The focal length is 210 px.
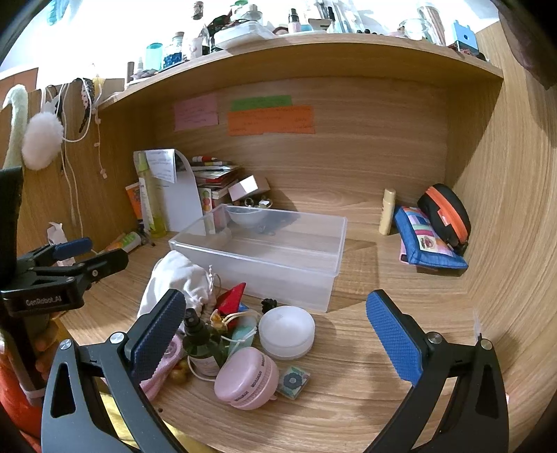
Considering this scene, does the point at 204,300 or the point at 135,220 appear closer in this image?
the point at 204,300

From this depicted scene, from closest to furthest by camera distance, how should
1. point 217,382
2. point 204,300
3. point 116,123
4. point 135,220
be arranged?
point 217,382
point 204,300
point 116,123
point 135,220

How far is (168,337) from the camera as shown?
7.9cm

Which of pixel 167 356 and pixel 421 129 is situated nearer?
pixel 167 356

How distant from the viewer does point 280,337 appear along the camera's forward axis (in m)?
0.211

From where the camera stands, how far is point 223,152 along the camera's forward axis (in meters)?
0.514

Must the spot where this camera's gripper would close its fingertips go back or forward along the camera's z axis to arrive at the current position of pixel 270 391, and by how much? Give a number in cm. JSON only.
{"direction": "forward", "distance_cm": 1.9}

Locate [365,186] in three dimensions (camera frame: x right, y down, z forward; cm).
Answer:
(20.6, -10.2, 45.3)

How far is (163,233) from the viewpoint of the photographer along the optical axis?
494 millimetres

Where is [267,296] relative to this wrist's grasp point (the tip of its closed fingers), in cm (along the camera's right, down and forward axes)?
(-1.2, 5.5, 16.7)

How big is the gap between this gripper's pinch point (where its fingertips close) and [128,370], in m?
0.096

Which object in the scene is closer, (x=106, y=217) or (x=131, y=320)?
(x=131, y=320)

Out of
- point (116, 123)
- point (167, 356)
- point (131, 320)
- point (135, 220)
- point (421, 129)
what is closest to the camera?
point (167, 356)

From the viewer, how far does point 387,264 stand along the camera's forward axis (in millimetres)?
351

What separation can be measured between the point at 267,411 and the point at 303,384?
1.81 inches

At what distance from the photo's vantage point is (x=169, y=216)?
1.641 feet

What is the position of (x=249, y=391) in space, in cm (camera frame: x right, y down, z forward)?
(-2.1, 13.0, 13.9)

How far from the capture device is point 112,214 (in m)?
0.432

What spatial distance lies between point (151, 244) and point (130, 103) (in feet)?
1.134

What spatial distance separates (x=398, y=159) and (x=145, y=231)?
0.651 m

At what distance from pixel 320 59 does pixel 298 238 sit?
0.326 metres

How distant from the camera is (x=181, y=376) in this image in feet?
0.592

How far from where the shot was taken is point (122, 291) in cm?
31.0

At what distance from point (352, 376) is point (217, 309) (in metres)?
0.172

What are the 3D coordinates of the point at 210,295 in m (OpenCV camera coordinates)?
(-0.079, 0.077, 0.244)

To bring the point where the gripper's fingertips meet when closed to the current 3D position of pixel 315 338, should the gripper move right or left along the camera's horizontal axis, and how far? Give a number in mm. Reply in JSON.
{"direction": "right", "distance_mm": 47}

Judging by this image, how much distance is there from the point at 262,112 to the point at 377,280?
42.3 cm
